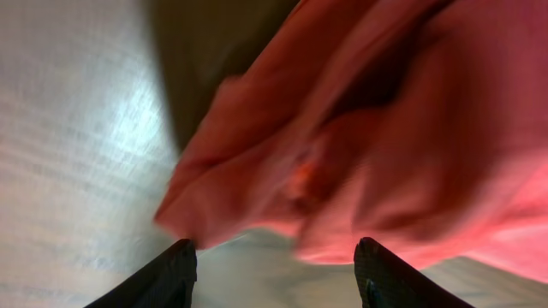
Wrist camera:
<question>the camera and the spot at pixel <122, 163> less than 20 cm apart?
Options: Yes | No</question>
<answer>Yes</answer>
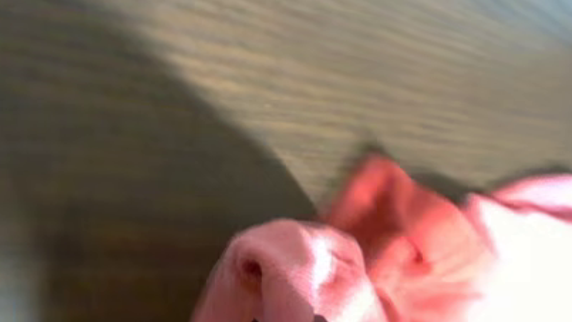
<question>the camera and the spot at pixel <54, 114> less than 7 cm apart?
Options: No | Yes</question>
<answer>No</answer>
